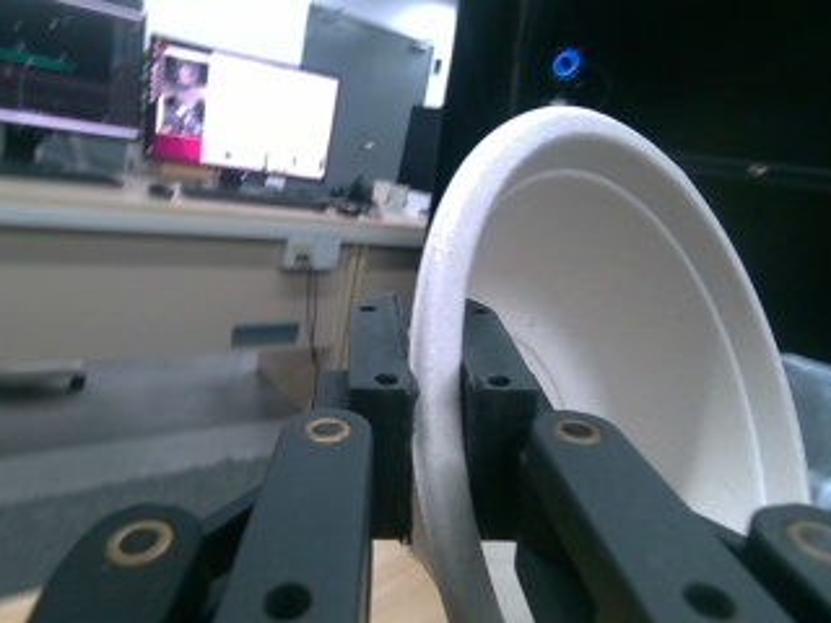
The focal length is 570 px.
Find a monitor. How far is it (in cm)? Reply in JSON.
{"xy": [240, 110], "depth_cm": 174.4}
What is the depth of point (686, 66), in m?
1.222
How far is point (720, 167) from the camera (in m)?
1.147
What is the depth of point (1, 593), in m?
1.084
